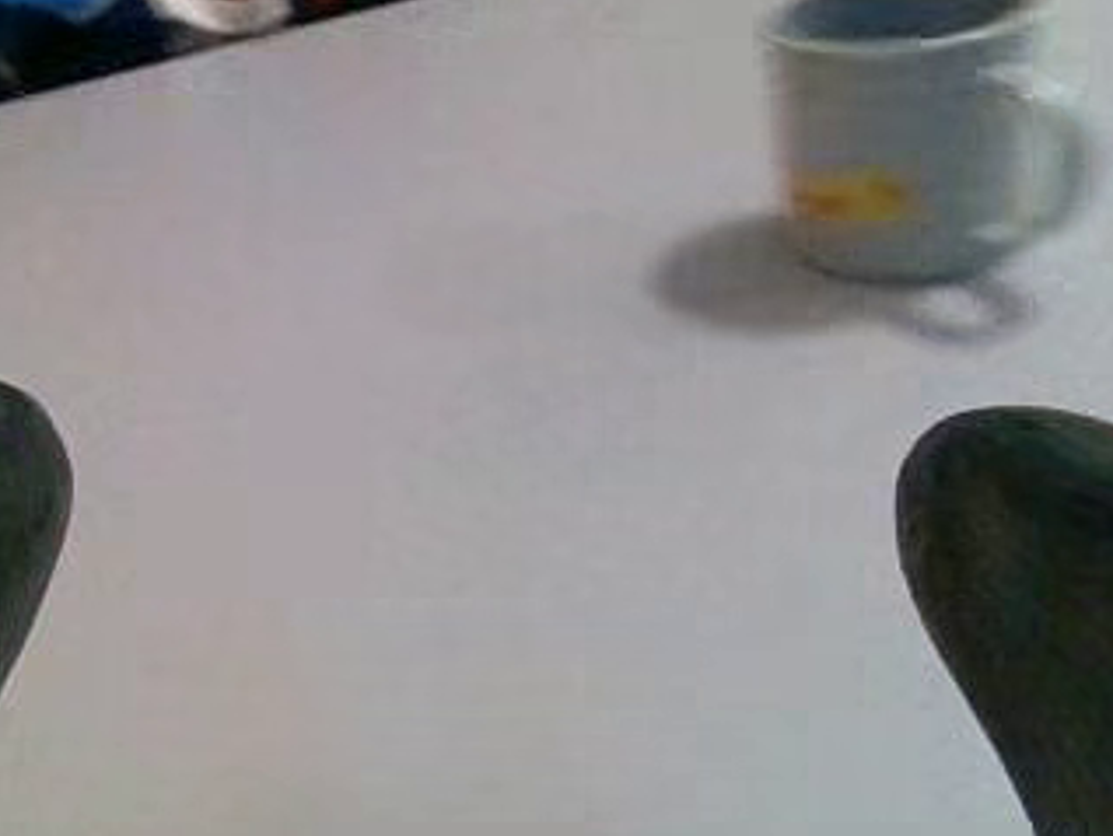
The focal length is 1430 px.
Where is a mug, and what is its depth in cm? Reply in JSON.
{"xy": [908, 120], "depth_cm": 38.6}
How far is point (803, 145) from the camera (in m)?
0.413
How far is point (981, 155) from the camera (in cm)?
38.6
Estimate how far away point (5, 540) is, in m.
0.089
